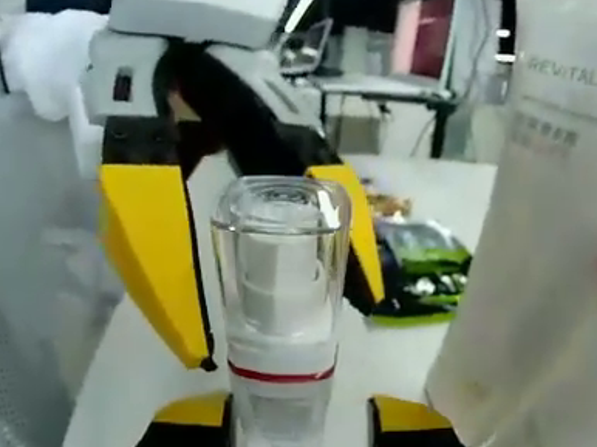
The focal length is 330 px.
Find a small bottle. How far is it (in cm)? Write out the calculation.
Location: (279, 362)
Endpoints: (226, 325), (336, 325)
Size in pixels = 336 - 226 = 110 px
True size: about 2.5 cm
Distance from the camera = focal length * true size / size in pixels = 330 * 2.5 / 110 = 7.5 cm
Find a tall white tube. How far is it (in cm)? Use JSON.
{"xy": [517, 331], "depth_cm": 7.4}
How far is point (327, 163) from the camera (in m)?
0.11
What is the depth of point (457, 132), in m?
3.54
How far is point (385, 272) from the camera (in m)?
0.25
